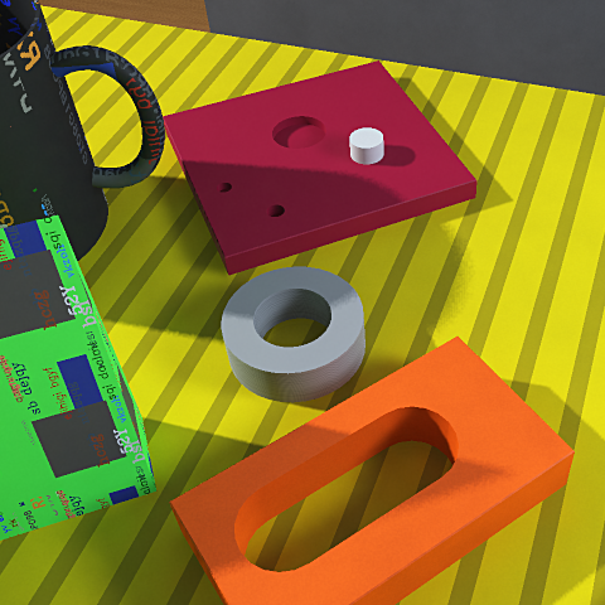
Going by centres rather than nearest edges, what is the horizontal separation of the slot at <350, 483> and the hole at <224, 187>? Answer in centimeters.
18 cm.

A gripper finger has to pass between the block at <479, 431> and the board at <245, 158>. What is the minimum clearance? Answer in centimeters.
9 cm.

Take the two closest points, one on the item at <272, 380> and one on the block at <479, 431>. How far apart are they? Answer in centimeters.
2 cm.

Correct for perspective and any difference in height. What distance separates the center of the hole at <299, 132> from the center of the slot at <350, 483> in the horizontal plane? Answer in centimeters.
22 cm.

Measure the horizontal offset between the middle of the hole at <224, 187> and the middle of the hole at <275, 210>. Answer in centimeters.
3 cm.

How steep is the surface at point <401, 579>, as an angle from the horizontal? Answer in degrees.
89 degrees.

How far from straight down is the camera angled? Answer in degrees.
43 degrees.

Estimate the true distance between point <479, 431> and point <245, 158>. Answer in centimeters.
20 cm.

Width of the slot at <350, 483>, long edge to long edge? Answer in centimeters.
3 cm.

